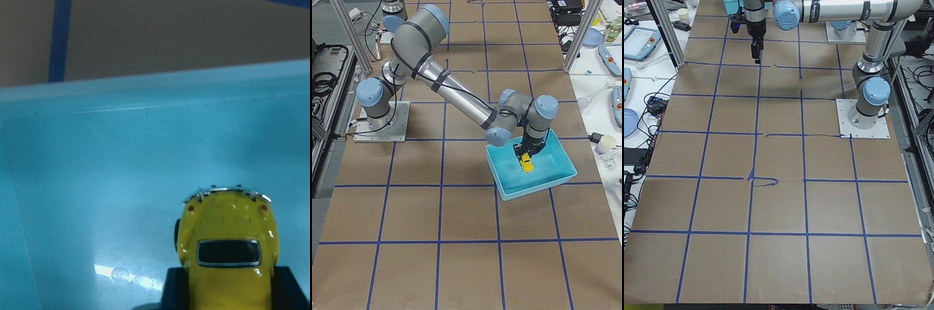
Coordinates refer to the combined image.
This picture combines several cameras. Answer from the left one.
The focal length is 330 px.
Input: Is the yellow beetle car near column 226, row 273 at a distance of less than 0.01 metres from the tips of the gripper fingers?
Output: nope
